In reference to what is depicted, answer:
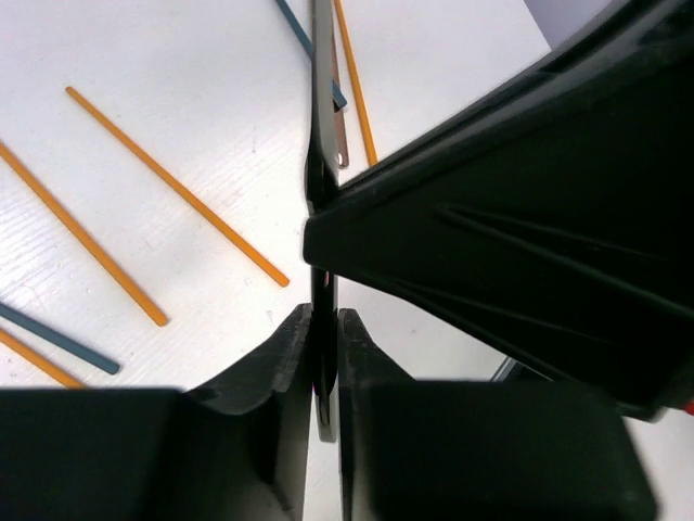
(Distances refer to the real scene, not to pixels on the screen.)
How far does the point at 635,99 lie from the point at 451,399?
0.192 ft

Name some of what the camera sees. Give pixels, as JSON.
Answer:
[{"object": "knife", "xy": [322, 130]}]

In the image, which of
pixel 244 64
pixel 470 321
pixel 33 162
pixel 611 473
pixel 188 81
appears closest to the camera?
pixel 611 473

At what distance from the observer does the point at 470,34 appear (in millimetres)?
434

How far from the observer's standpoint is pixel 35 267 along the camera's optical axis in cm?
24.4

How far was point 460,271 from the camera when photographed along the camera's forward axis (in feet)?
0.297

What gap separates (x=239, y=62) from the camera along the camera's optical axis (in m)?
0.316

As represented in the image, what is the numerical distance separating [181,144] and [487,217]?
0.860 feet

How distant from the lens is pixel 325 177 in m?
0.105

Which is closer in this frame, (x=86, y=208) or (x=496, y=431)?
(x=496, y=431)

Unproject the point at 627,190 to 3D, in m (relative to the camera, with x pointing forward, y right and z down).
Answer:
(0.070, 0.047, -0.013)

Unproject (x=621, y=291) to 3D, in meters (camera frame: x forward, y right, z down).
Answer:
(0.076, 0.051, 0.004)

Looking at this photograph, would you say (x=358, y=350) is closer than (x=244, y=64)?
Yes

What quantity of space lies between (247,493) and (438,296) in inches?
2.21

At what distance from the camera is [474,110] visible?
9.2cm

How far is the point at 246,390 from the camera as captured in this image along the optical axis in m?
0.076

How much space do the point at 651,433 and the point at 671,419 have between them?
0.134 ft

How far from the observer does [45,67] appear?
25.8cm
